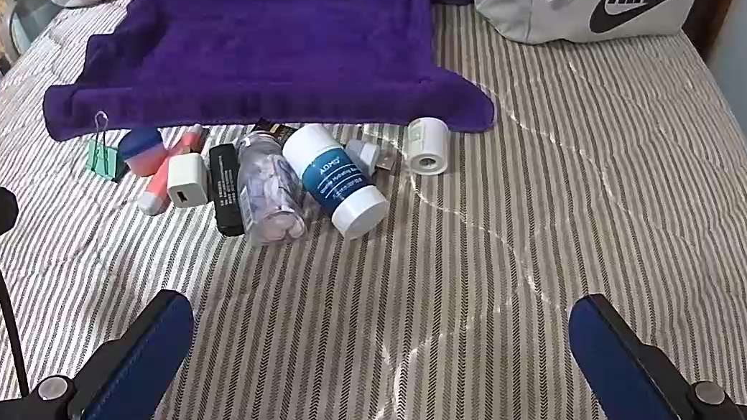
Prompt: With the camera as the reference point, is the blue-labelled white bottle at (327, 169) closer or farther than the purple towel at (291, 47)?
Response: Closer.

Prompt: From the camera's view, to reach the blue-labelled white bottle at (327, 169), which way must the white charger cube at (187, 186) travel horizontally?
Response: Right.

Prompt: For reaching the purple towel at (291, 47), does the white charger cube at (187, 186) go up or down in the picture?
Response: Up.

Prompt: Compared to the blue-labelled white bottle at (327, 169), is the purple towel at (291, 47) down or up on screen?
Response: Up.

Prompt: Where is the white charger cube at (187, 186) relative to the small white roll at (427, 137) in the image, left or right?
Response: Left.

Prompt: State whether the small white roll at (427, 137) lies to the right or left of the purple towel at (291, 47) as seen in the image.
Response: Right.

